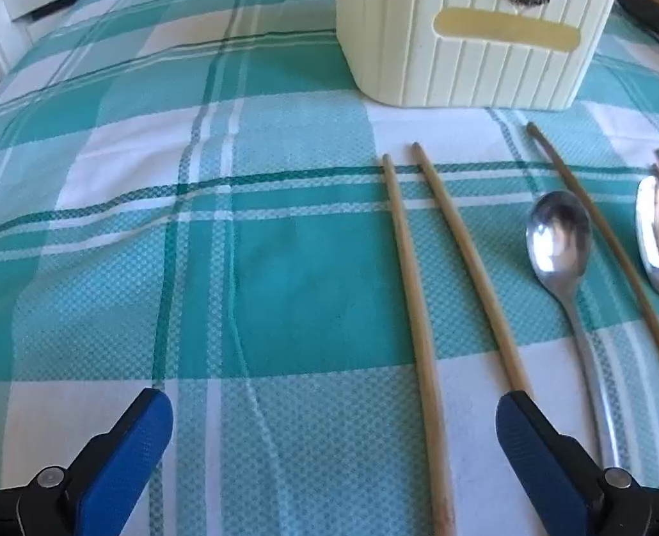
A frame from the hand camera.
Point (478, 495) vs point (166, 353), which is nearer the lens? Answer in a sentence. Between point (478, 495) and point (166, 353), the lens is nearest to point (478, 495).
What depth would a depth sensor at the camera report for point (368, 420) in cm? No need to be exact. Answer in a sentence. Relative to the camera, point (368, 420) sits at a depth of 12 centimeters.
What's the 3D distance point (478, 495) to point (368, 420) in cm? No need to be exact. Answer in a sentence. The vector from point (478, 495) to point (368, 420) has a length of 5 centimeters.
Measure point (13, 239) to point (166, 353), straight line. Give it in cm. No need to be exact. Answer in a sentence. The Euclidean distance from point (13, 239) to point (166, 353) measures 13 centimeters.
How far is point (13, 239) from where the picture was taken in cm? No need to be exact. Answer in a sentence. The distance between the lens and point (13, 239) is 17 centimeters.
